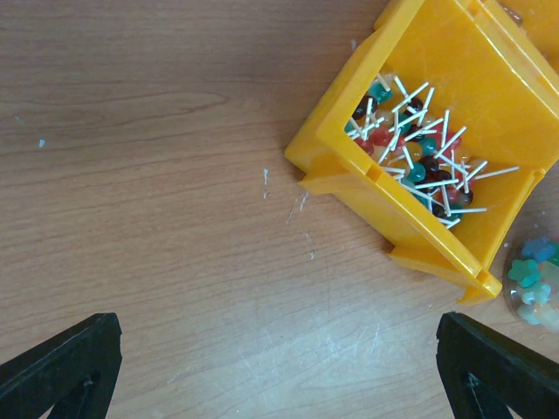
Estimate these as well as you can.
Q1. How far in front of the tool tip does the yellow bin at [455, 45] sit along the tool axis, ignoring sideways offset? Reply in plain English.
A1. Estimated 5.9 inches.

Q2. Is the gripper's aim off the yellow bin at [455, 45] by no more than 2 inches? (yes/no)
A2. no

